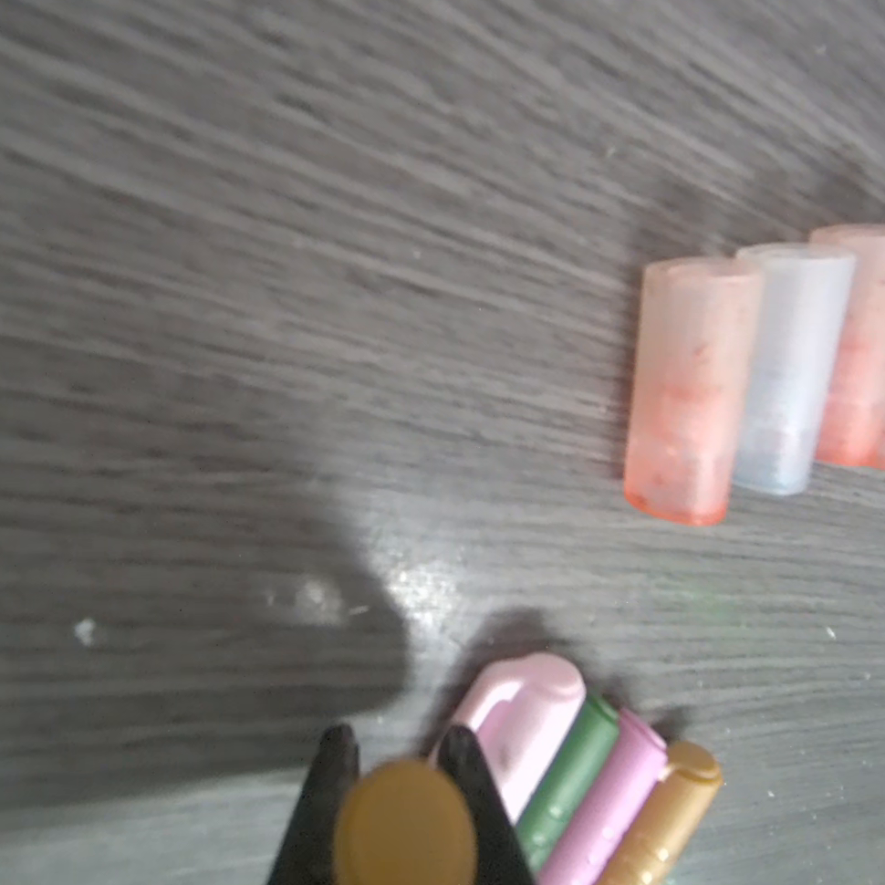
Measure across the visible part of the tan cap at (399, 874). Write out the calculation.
True span ≈ 1.5 cm
Opposite edges: (333, 874), (474, 874)
Span in pixels = 474 − 333 = 141 px
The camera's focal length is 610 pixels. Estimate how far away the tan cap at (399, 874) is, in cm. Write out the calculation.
Distance from the camera = focal length × true span / span in pixels = 610 × 1.5 / 141 = 6.5 cm
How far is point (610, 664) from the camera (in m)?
0.122
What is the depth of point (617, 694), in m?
0.126
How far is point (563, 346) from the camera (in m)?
0.091
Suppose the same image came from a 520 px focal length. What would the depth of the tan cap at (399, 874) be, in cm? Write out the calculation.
Distance from the camera = focal length × true span / span in pixels = 520 × 1.5 / 141 = 5.5 cm
